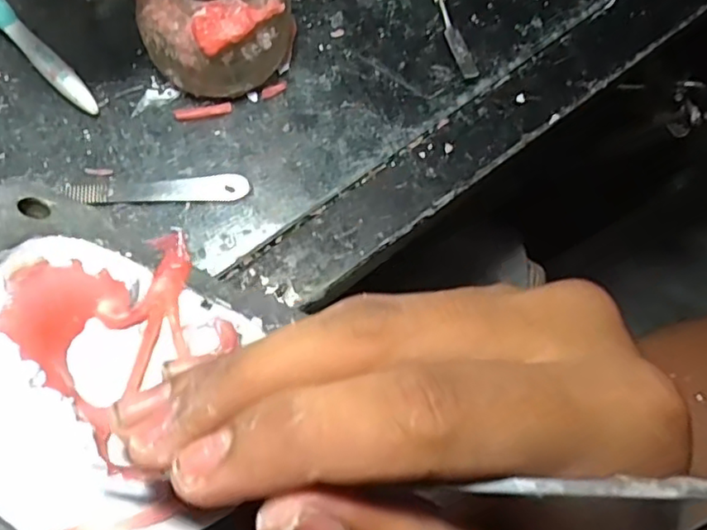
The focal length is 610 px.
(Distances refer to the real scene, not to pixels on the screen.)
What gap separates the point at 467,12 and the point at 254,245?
6.90 inches

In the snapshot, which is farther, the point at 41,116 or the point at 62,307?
the point at 41,116

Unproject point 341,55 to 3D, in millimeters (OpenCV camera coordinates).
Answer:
(-7, -113, 317)

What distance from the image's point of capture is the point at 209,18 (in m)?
0.253

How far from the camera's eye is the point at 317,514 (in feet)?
0.403

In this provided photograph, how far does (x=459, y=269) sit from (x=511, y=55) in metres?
0.186

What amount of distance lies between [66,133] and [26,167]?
0.026 meters

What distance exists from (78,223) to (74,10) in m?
0.189

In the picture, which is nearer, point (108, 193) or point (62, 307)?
point (62, 307)

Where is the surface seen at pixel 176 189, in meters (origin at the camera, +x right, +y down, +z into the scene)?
(-0.088, -0.037, 0.291)

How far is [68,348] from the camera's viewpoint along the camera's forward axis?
170 mm

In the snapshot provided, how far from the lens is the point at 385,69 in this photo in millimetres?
317

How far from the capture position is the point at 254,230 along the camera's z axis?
29.2cm

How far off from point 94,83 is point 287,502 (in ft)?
0.844

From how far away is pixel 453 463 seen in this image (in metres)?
0.119

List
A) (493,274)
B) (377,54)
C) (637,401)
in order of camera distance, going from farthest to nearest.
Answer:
1. (493,274)
2. (377,54)
3. (637,401)

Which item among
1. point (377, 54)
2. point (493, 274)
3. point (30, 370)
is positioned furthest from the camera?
point (493, 274)

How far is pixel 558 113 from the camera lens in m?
0.319

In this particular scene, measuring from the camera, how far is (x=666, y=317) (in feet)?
3.386

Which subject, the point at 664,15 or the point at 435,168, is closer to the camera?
the point at 435,168

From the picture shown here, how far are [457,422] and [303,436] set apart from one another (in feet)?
0.092

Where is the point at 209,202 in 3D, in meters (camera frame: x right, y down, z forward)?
(-0.071, -0.031, 0.292)

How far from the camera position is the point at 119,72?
0.302 metres
